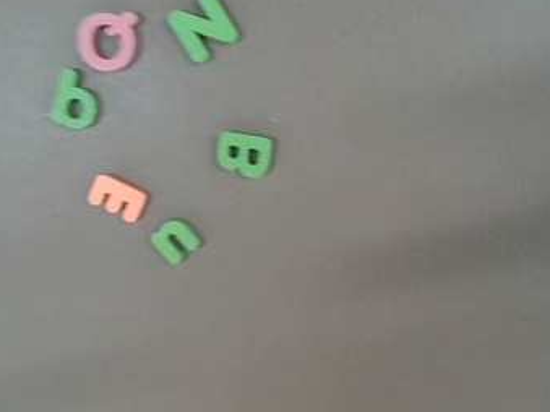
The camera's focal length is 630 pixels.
> To hold on to the small green foam letter at pixel (192,26) with a single half-width crop, which side should I cut away, left or right?
Right
> Swinging the camera to the left, is the small green foam letter at pixel (192,26) lost from view later or earlier than the middle of the current shot?
Later
